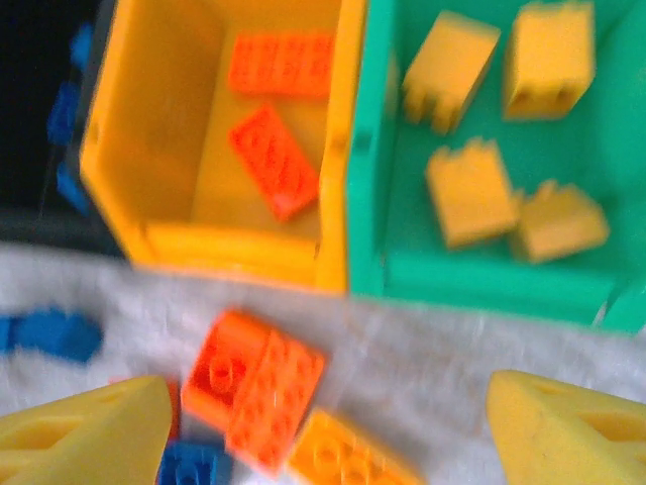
<question>Would tapping the green container at (593, 149) from the left move it closer to the middle of the image?
(A) yes
(B) no</question>
<answer>B</answer>
<question>If one person said the yellow brick at (447, 71) is left of the blue brick at (71, 337) and another said the blue brick at (71, 337) is left of the yellow brick at (447, 71), which claim would be wrong, the second claim or the first claim?
(A) the first claim
(B) the second claim</question>
<answer>A</answer>
<question>To slip past the orange container at (180, 202) without contact, should the gripper travel along the left or right part of the frame?
(A) left
(B) right</question>
<answer>B</answer>
<question>Which side of the photo, bottom or top, should a crop start from so that the yellow brick at (447, 71) disappears before the blue brick at (71, 337)?
(A) top
(B) bottom</question>
<answer>A</answer>
<question>If the wrist camera were rolled a half turn about its viewing axis before the shot, which side of the blue brick at (71, 337) would the yellow brick at (447, 71) appear on, left or right?
(A) left
(B) right</question>
<answer>A</answer>
